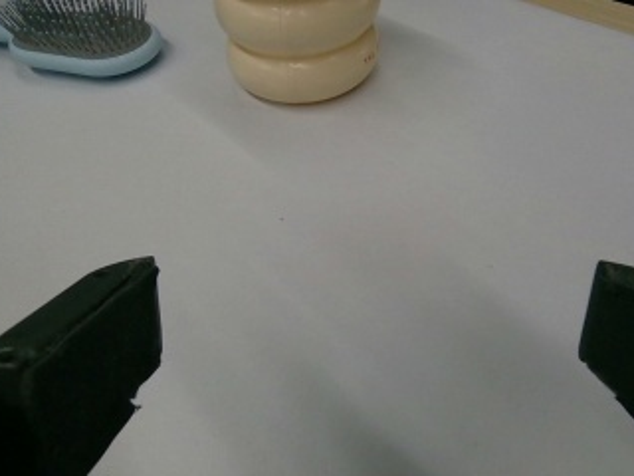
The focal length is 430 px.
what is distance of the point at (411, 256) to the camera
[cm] 20.1 centimeters.
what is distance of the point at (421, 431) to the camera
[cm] 15.4 centimeters.
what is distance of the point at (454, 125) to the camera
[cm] 25.8 centimeters.
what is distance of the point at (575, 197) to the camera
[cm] 21.5 centimeters.
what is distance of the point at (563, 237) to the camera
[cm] 20.1 centimeters.
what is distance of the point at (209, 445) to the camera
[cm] 15.7 centimeters.
